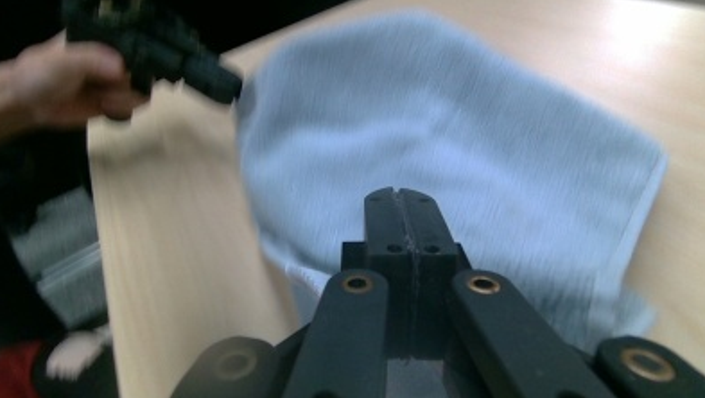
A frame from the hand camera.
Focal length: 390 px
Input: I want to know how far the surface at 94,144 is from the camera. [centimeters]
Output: around 44.1 centimeters
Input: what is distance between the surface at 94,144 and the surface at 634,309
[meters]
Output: around 0.512 meters
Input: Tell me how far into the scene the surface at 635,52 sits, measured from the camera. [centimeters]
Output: around 35.5 centimeters
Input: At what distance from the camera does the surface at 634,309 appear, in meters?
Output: around 0.193 meters
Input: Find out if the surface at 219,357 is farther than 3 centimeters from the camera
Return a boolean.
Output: true
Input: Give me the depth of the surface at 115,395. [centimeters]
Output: around 29.2 centimeters
